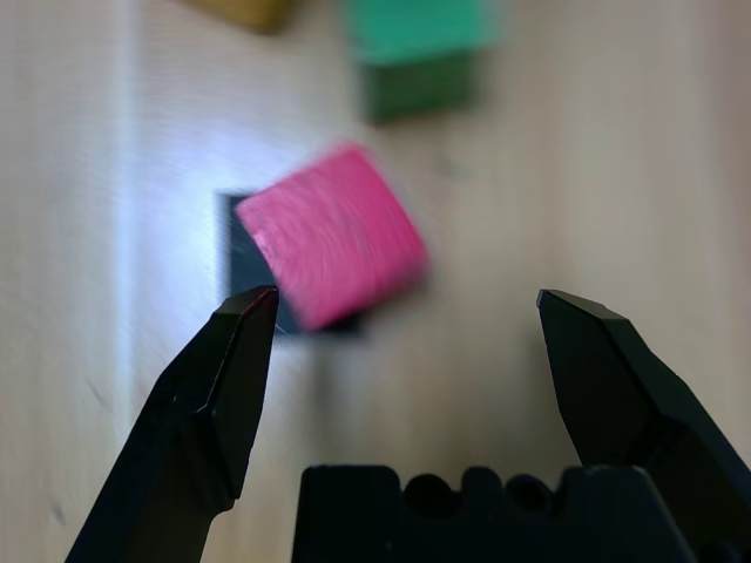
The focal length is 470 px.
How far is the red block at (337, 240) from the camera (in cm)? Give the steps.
True span ≈ 4.4 cm
Edges: (298, 170), (374, 304)
Apparent span = sqrt((374 - 298)^2 + (304 - 170)^2) = 154 px
Depth = focal length * true span / apparent span = 470 * 4.4 / 154 = 13.4 cm
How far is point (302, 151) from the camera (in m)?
0.170
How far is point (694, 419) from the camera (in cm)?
7.5
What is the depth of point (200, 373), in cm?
8.6
